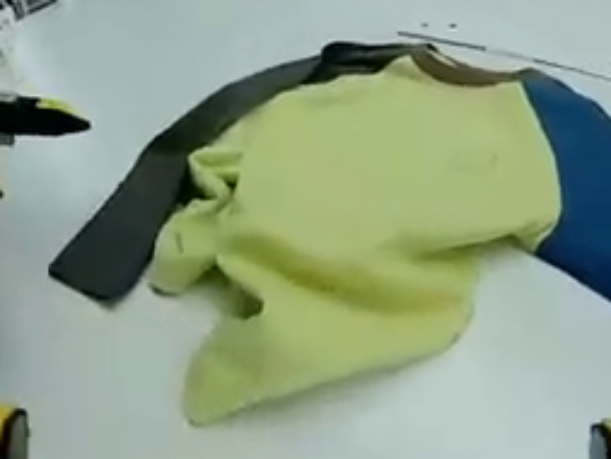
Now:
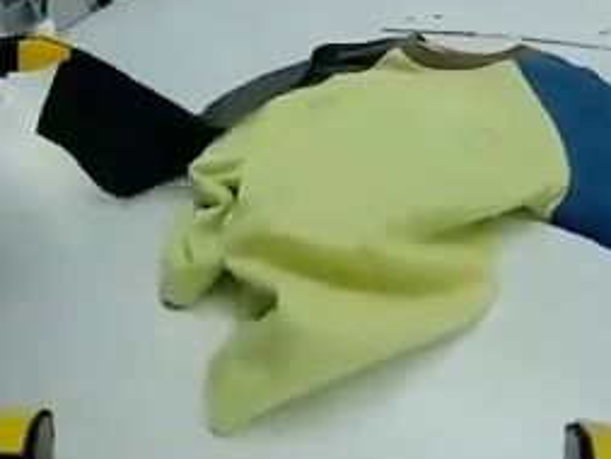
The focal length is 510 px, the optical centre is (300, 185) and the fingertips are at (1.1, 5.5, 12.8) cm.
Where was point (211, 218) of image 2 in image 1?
[206, 211]
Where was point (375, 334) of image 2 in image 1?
[353, 347]
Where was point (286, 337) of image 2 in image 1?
[267, 339]
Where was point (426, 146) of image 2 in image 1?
[424, 161]
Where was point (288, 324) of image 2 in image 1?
[271, 327]
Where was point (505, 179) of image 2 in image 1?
[497, 206]
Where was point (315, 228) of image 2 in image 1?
[306, 233]
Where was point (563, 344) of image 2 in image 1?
[533, 377]
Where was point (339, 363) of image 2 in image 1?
[317, 371]
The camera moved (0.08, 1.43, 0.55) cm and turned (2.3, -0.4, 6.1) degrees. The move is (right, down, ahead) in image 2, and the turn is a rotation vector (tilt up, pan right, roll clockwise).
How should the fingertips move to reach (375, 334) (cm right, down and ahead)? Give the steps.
In image 1: (353, 347)
Lens distortion: small
Without the rotation = (353, 347) rotated by (-2.3, 0.4, -6.1) degrees = (376, 363)
Disparity in y = 363 - 334 = 29 px
Pixels from centre = 363 - 185 = 178 px
Depth = (focal length * move down - pixels from centre * move ahead) / disparity = (510 * 1.43 - 178 * 0.55) / 29 = (729.3 - 97.9) / 29 = 631.4 / 29 = 21.8 cm
Right of the camera ≈ 3.3 cm
Down from the camera ≈ 6.6 cm
Offset = (right, down, depth) - fingertips = (3.3, 6.6, 21.8) - (1.1, 5.5, 12.8) = (2.2, 1.1, 9.0) cm
Would closing now pinch that exact spot? no
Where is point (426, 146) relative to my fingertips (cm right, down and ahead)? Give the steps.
In image 1: (424, 161)
Lens distortion: small
Without the rotation = (424, 161) rotated by (-2.3, 0.4, -6.1) degrees = (425, 168)
Disparity in y = 168 - 146 = 22 px
Pixels from centre = 168 - 185 = -17 px
Depth = (focal length * move down - pixels from centre * move ahead) / disparity = (510 * 1.43 - (-17) * 0.55) / 22 = (729.3 - (-9.35)) / 22 = 738.65 / 22 = 33.6 cm
Right of the camera ≈ 8.5 cm
Down from the camera ≈ -2.7 cm
Offset = (right, down, depth) - fingertips = (8.5, -2.7, 33.6) - (1.1, 5.5, 12.8) = (7.4, -8.2, 20.8) cm
Would closing now pinch that exact spot? no
